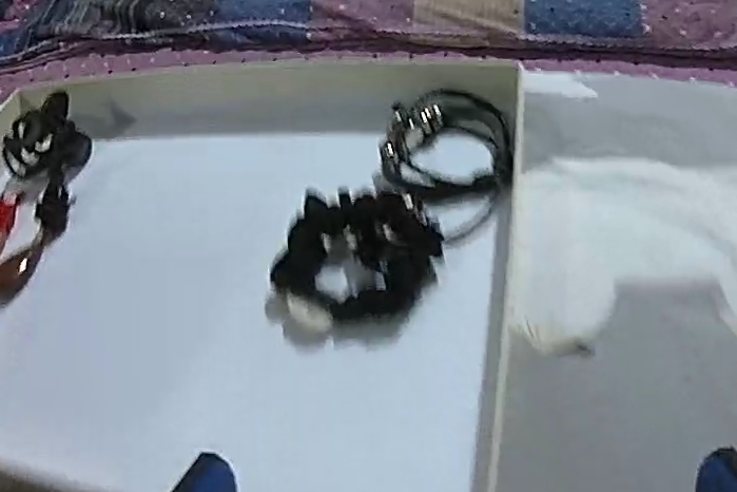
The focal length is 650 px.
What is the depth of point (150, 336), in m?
0.26
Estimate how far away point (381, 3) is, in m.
0.91
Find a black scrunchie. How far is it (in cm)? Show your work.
Position in the image: (382, 231)
Edges: (331, 320), (390, 192)
Size in pixels = sqrt((390 - 331)^2 + (320 - 192)^2) = 141 px
Physical size ≈ 6.0 cm
Distance = focal length * physical size / size in pixels = 650 * 6.0 / 141 = 27.7 cm
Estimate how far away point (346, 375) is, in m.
0.24
